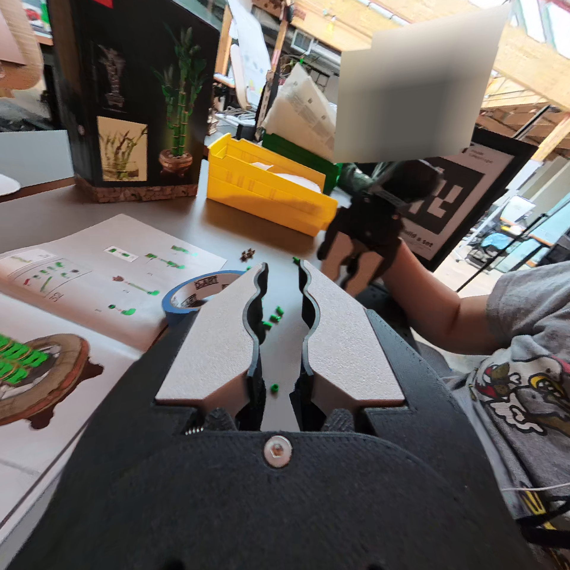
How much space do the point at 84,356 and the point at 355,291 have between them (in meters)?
0.268

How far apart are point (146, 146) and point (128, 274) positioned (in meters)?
0.221

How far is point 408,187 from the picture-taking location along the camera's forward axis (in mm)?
225

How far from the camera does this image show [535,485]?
0.232 metres

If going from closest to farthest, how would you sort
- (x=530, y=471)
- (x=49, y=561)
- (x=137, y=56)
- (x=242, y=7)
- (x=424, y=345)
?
(x=49, y=561) → (x=530, y=471) → (x=137, y=56) → (x=424, y=345) → (x=242, y=7)

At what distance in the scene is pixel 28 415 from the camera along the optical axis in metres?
0.163

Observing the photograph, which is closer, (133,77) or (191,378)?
(191,378)

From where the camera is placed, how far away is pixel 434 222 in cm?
59.8

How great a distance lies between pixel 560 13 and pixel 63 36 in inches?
287.36

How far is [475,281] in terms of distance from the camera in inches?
131.36

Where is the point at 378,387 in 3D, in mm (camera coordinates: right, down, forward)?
(26, 29, 67)

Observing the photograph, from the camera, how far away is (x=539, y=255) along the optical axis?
3901 mm

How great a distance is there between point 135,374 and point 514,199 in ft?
19.957

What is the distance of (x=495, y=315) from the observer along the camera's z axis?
1.183 ft

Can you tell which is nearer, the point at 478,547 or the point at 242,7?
the point at 478,547

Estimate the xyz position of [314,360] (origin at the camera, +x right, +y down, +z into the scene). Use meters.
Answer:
(0.009, 0.024, 0.074)

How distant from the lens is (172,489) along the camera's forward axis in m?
0.045

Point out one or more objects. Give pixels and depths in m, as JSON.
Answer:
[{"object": "blue tape roll", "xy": [191, 293], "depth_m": 0.281}, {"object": "open instruction booklet", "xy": [92, 277], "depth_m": 0.260}, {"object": "black-and-white sign", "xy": [447, 210], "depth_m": 0.573}, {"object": "yellow bin", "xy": [265, 191], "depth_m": 0.502}]
